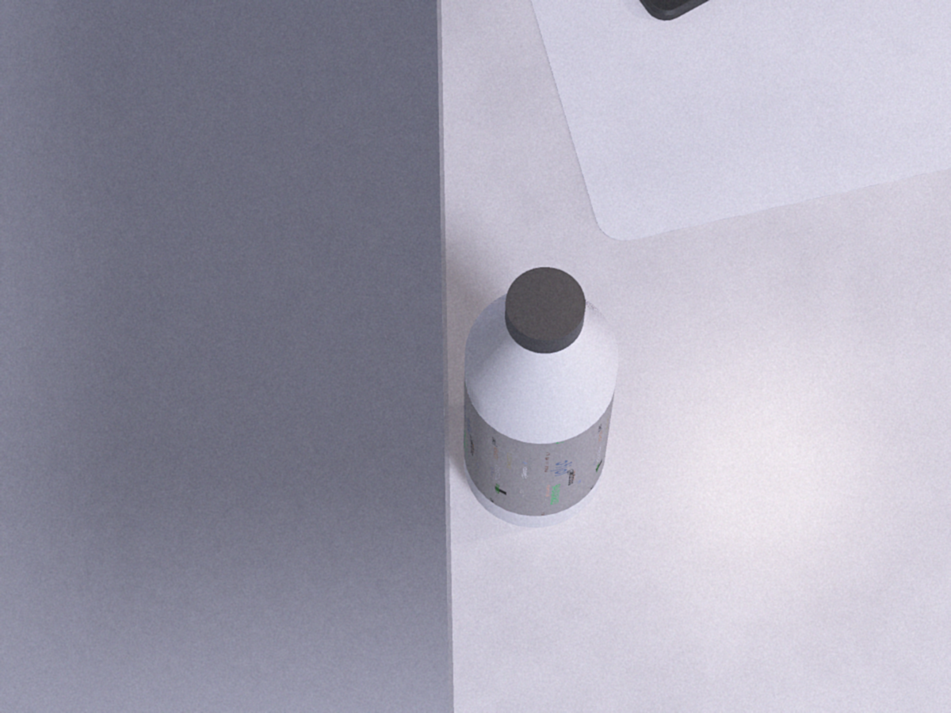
**Question:** which one is more distant the point at (505, 396) or the point at (438, 492)
**Answer:** point at (438, 492)

**Question:** How far is the bottle at (538, 400) from where the picture was taken? (Unit: centimeters) Number only.
**Answer:** 104.9

**Question:** Estimate the distance between the camera and the point at (910, 97). (Unit: centimeters) Number only.
**Answer:** 124.7

**Question:** What is the depth value of the point at (483, 409)? (Unit: centimeters) Number only.
**Answer:** 106.9

**Question:** Give an estimate of the distance between the bottle at (538, 400) and the point at (438, 492). (Unit: centimeters) Number only.
**Answer:** 98.5

**Question:** Let me know the depth of the point at (615, 319). (Unit: centimeters) Number only.
**Answer:** 120.4

**Question:** So how far is the point at (592, 484) from the point at (505, 396)? (Unit: centimeters) Number only.
**Answer:** 11.2

**Question:** Give the depth of the point at (451, 463) relative to the camera. (Unit: centimeters) Number only.
**Answer:** 117.8

